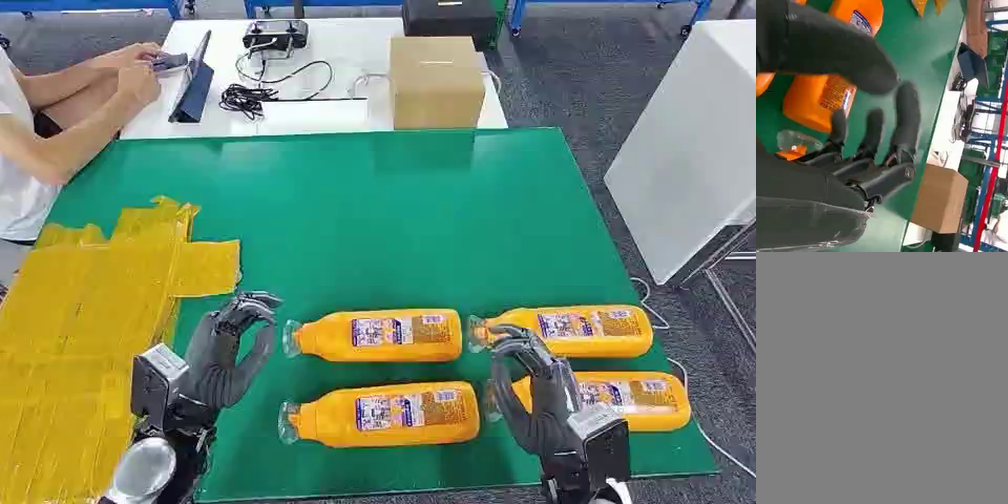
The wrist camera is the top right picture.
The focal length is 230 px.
### closer one? the surface at <966, 227> / the surface at <905, 77>
The surface at <905, 77>

### camera to the surface at <995, 166> distance pls
2.284 m

### I need to know which is nearer the camera, the surface at <857, 130> or the surface at <782, 136>.
The surface at <782, 136>

### Depth of the surface at <860, 134> minus depth of the surface at <779, 135>?
0.159 m

### distance from the surface at <966, 227> to the surface at <857, 130>?
2.508 m

